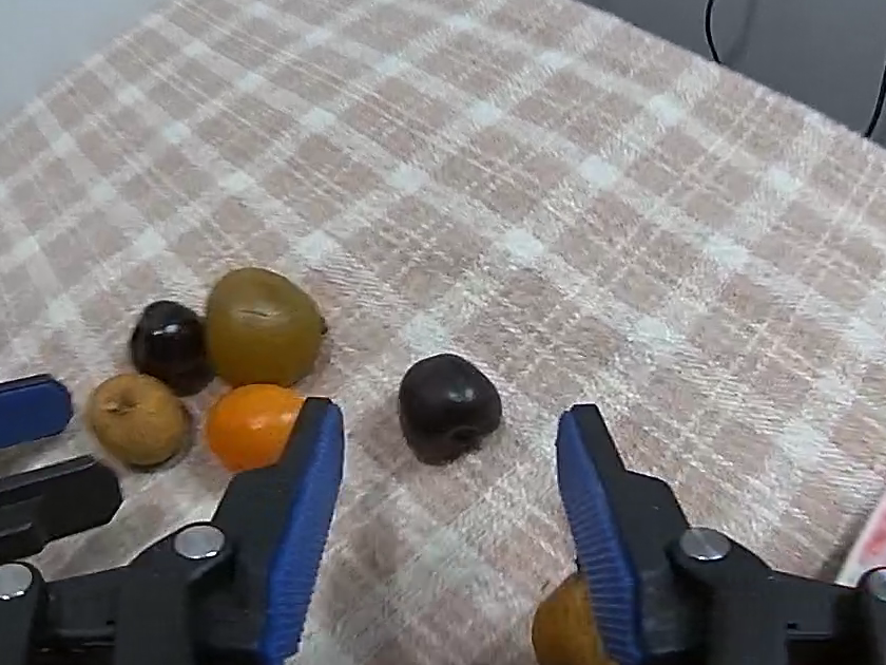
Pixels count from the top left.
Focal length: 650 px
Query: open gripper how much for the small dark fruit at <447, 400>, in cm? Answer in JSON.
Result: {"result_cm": 2.4}
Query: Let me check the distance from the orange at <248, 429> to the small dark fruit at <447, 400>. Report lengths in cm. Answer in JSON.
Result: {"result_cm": 4.9}
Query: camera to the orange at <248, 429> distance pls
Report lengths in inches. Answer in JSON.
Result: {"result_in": 5.9}
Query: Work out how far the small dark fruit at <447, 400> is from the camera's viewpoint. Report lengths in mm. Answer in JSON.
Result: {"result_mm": 146}
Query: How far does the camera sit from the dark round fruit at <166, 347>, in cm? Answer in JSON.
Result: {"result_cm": 16.8}
